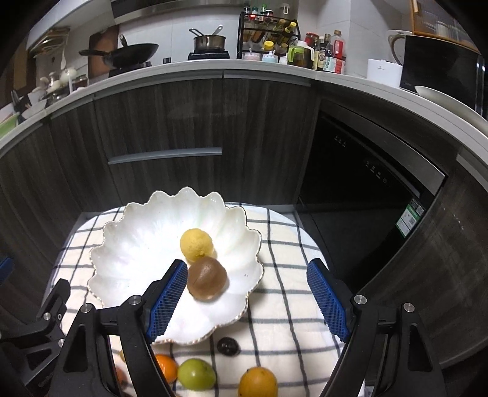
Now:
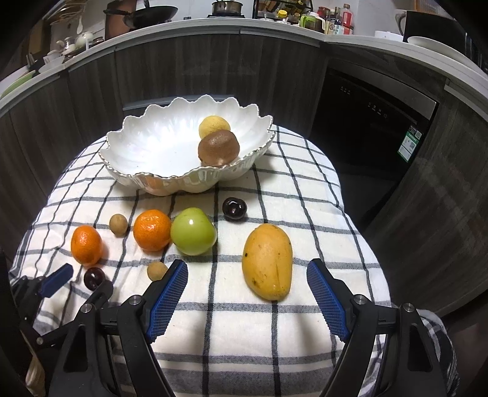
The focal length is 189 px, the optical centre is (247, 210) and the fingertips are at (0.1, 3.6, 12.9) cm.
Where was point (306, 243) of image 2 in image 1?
[292, 368]
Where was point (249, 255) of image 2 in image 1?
[243, 395]
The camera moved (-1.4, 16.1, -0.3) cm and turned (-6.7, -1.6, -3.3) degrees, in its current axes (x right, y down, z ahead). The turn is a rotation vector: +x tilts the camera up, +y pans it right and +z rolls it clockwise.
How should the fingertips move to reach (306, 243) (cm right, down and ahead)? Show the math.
In image 1: (292, 368)
Lens distortion: too large to triangulate
Depth: about 21.6 cm
Right of the camera: about 7.1 cm
Down from the camera: about 4.0 cm
Offset = (right, down, depth) - fingertips = (7.1, 4.0, 21.6) - (0.1, 3.6, 12.9) = (7.0, 0.4, 8.7) cm
Between the fingers? no
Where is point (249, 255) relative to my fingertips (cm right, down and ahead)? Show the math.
In image 1: (243, 395)
Lens distortion: too large to triangulate
Depth: about 17.1 cm
Right of the camera = (x - centre x) * depth / focal length = (249 - 247) * 17.1 / 189 = 0.2 cm
Down from the camera = (y - centre y) * depth / focal length = (255 - 210) * 17.1 / 189 = 4.1 cm
Offset = (right, down, depth) - fingertips = (0.2, 4.1, 17.1) - (0.1, 3.6, 12.9) = (0.1, 0.5, 4.2) cm
Between the fingers? no
